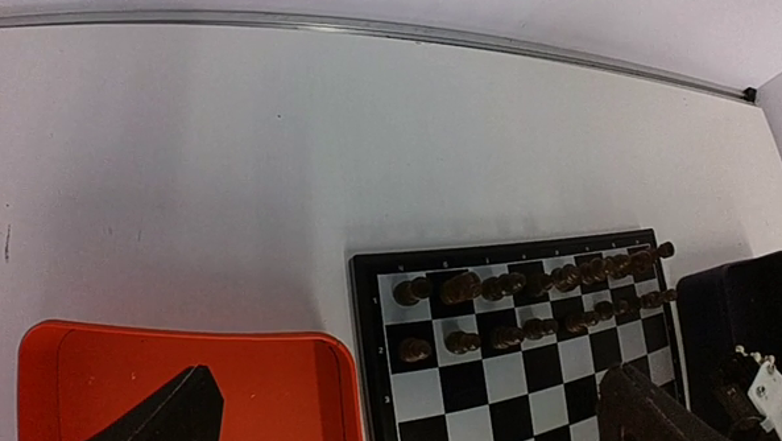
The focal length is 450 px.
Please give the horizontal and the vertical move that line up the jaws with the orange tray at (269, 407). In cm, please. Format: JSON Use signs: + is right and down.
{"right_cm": -8.5, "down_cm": 14.6}
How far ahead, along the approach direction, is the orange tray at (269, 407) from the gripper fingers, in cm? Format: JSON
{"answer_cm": 9.2}
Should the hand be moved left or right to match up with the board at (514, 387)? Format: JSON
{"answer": "right"}
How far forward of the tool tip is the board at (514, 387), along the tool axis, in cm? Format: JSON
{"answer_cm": 12.5}
